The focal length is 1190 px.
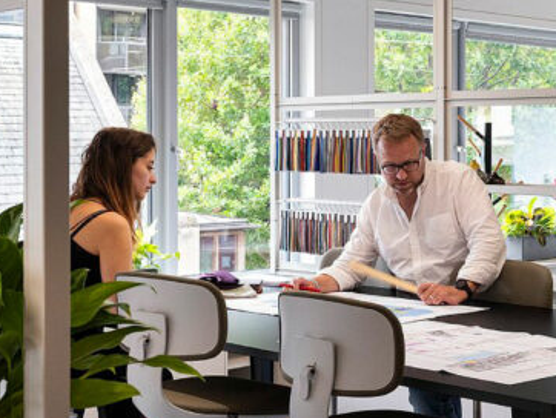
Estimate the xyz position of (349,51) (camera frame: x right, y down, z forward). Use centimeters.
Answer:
(41, -90, 675)

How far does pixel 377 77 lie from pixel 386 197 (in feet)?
10.3

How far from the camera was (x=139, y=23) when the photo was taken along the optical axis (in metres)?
6.11

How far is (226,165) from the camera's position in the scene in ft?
21.1

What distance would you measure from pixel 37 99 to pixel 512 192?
11.0ft

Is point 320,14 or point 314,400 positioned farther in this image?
point 320,14

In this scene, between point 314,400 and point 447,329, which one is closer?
point 314,400

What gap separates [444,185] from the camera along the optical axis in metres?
3.96

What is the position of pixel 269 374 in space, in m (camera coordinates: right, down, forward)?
(-0.03, 0.56, 4.05)

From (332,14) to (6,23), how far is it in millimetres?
1937

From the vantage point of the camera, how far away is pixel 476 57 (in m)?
7.79

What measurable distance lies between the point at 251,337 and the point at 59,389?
1.67 m

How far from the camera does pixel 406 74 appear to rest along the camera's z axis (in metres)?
7.30

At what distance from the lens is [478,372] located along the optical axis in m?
2.59

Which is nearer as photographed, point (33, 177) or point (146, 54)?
point (33, 177)

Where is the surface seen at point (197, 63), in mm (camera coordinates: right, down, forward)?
(-424, -768, 6302)

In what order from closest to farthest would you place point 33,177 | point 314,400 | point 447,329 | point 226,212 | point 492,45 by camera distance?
point 33,177
point 314,400
point 447,329
point 226,212
point 492,45

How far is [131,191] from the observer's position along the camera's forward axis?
11.5 ft

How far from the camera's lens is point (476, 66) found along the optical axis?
25.6 ft

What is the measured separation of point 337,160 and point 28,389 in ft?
12.9

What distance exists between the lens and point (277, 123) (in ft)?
19.3

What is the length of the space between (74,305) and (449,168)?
8.33 feet

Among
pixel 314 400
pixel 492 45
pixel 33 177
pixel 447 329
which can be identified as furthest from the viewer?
pixel 492 45
